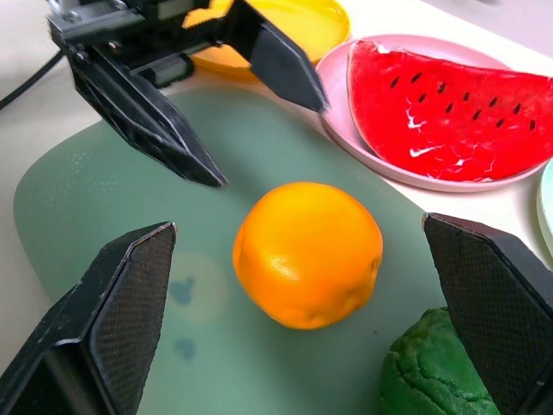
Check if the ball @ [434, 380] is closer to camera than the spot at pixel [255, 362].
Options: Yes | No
Yes

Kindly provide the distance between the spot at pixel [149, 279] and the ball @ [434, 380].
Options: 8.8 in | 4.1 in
4.1 in

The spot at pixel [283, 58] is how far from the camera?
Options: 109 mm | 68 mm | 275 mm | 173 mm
173 mm

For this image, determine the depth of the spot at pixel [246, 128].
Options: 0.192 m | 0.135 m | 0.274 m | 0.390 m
0.274 m

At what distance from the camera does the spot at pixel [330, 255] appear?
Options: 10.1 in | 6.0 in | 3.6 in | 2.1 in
6.0 in

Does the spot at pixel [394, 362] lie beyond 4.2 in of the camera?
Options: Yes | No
Yes

